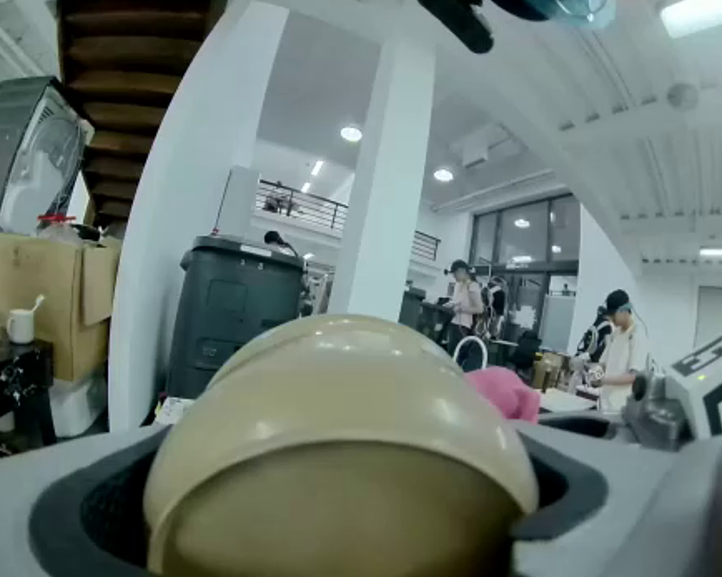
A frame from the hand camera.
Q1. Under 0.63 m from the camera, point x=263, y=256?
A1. no

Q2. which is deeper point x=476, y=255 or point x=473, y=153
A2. point x=476, y=255

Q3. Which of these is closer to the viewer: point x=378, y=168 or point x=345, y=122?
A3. point x=378, y=168

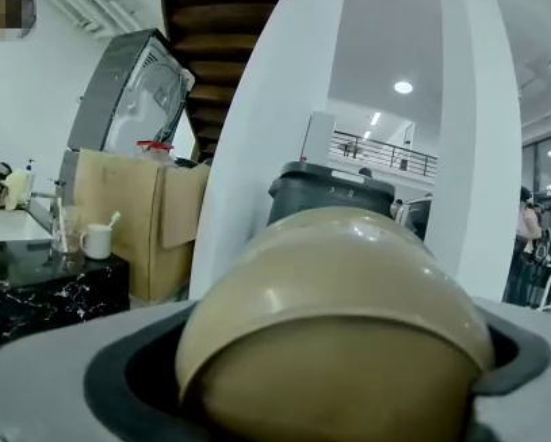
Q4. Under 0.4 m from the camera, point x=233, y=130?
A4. no

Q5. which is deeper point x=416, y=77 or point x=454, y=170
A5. point x=416, y=77

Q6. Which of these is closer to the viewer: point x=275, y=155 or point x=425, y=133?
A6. point x=275, y=155

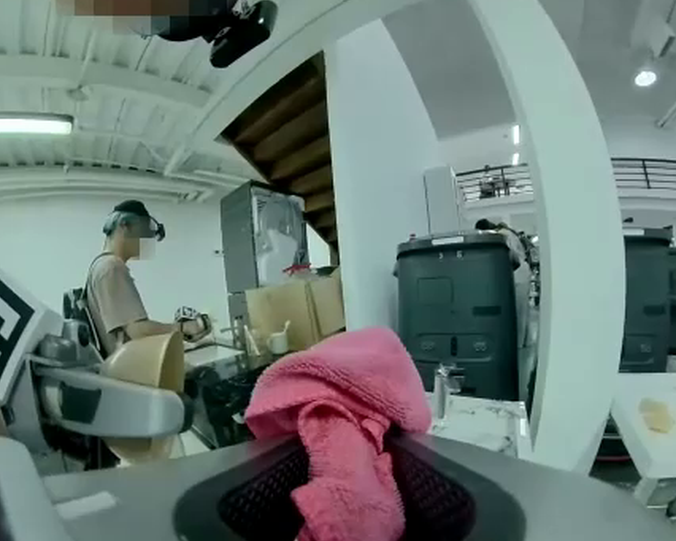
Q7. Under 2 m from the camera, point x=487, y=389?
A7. yes

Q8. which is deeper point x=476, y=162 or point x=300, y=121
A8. point x=476, y=162

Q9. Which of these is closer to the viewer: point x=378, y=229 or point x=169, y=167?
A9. point x=378, y=229

